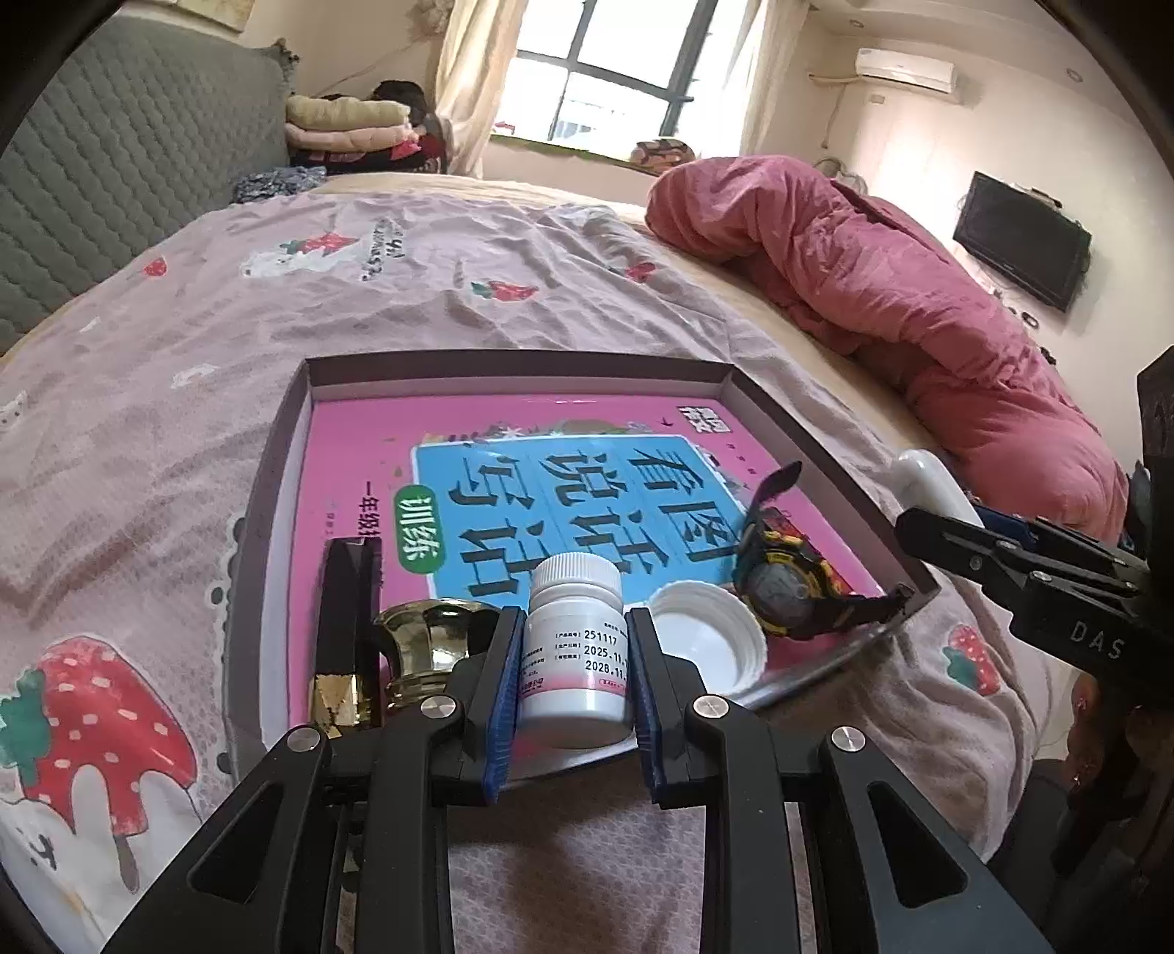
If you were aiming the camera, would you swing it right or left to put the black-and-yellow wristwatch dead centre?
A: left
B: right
B
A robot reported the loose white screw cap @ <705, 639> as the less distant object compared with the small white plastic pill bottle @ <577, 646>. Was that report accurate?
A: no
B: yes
A
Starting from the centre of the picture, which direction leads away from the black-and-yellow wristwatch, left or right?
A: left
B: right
A
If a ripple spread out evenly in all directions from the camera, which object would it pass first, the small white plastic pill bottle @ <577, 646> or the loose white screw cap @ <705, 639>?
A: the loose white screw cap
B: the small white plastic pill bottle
B
